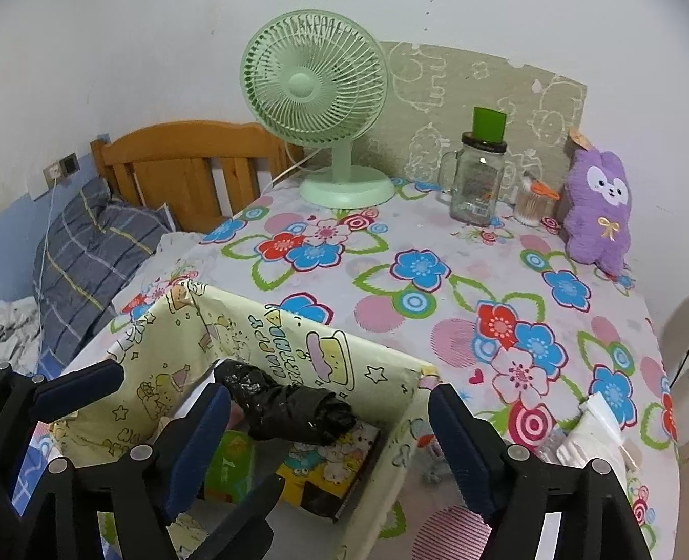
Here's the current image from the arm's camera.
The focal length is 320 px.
Can you tell how far pixel (146,88) is from the camera? Tell me briefly.
Close to 69.3 cm.

Depth to the jar at (477,185), please. Tell me briefly.
I'd estimate 43.3 cm.

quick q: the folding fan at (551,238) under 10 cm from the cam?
The camera can't see the folding fan from here.

Does this frame include the green fan?
yes

camera distance: pixel (330,280) less than the yellow packet at (331,467)?
no

